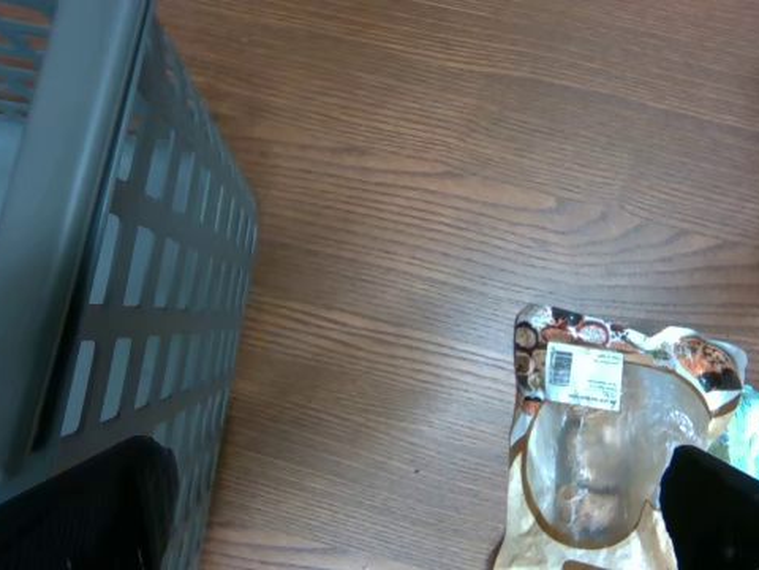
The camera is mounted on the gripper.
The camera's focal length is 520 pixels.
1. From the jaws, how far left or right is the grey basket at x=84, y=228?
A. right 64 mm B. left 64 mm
B.
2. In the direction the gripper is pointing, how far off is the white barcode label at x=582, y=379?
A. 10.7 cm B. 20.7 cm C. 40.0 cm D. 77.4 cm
B.
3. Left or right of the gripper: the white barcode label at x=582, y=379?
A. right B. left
A.
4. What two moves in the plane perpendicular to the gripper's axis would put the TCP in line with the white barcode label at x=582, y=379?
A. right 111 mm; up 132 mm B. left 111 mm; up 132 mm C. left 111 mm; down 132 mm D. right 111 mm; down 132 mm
D.
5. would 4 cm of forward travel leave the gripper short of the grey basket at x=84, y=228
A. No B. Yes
A.
